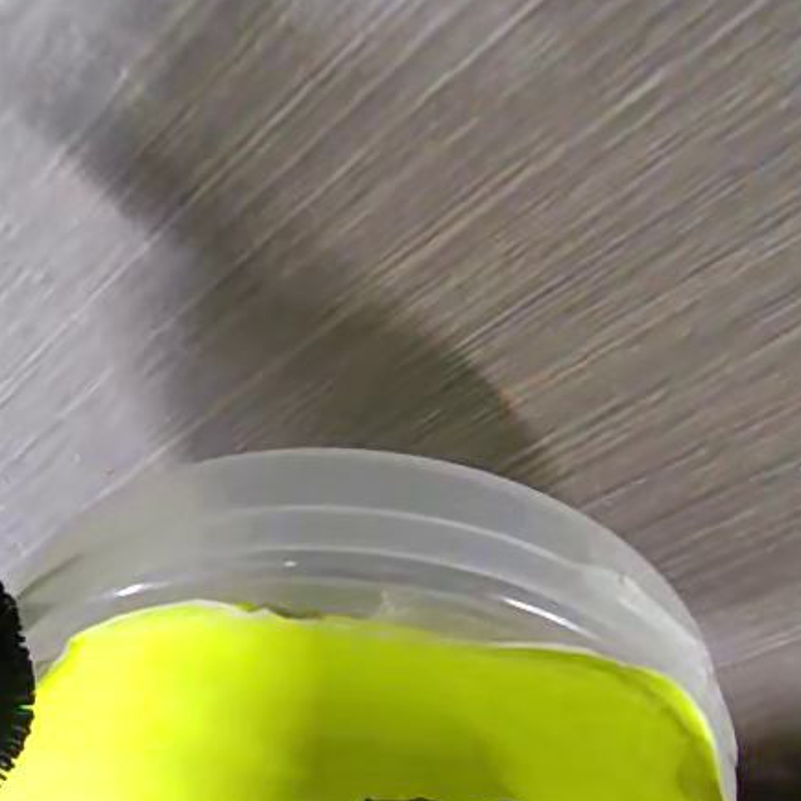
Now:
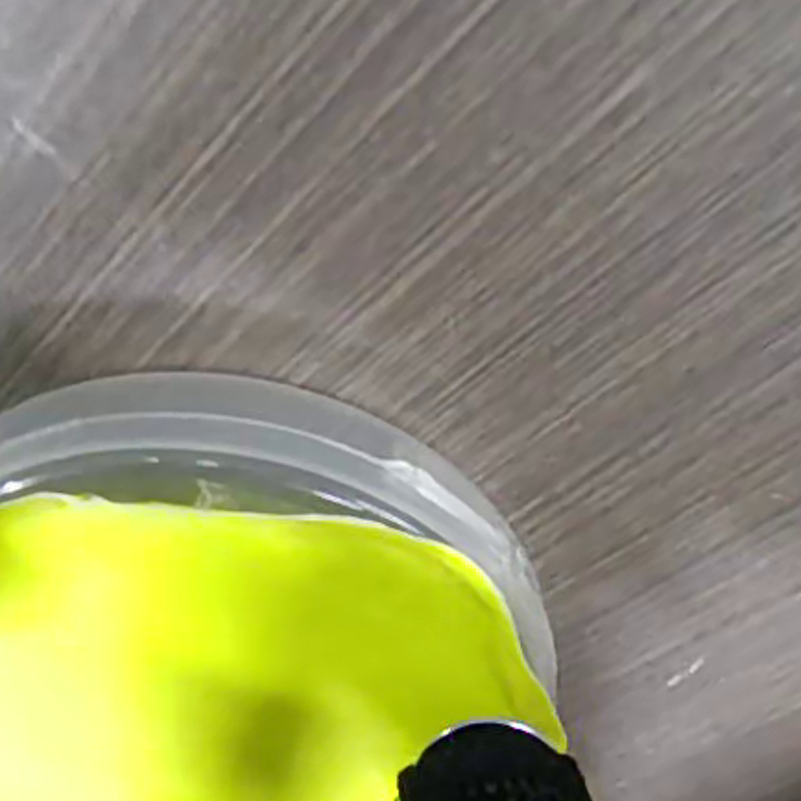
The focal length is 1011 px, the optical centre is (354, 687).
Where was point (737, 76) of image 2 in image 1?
[742, 85]
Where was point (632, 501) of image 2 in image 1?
[632, 446]
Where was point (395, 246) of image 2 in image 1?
[438, 204]
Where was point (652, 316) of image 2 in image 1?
[658, 285]
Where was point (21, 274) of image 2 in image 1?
[115, 199]
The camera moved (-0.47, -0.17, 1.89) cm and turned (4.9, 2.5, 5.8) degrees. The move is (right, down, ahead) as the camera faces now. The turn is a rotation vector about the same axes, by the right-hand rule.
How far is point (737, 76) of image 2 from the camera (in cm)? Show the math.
In image 1: (742, 85)
Lens distortion: small
Without the rotation = (742, 85) rotated by (-4.9, -2.5, -5.8) degrees = (621, 173)
Parallax in x = 621 - 737 = -116 px
Pixels from centre = 621 - 354 = 267 px
Depth = (focal length × move right - pixels from centre × move ahead) / parallax = (1011 × (-0.47) - 267 × 1.89) / (-116) = (-475.17 - 504.63) / (-116) = -979.8 / (-116) = 8.4 cm
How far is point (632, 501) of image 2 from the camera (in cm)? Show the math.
In image 1: (632, 446)
Lens distortion: small
Without the rotation = (632, 446) rotated by (-4.9, -2.5, -5.8) degrees = (560, 514)
Parallax in x = 560 - 632 = -72 px
Pixels from centre = 560 - 354 = 206 px
Depth = (focal length × move right - pixels from centre × move ahead) / parallax = (1011 × (-0.47) - 206 × 1.89) / (-72) = (-475.17 - 389.34) / (-72) = -864.51 / (-72) = 12.0 cm
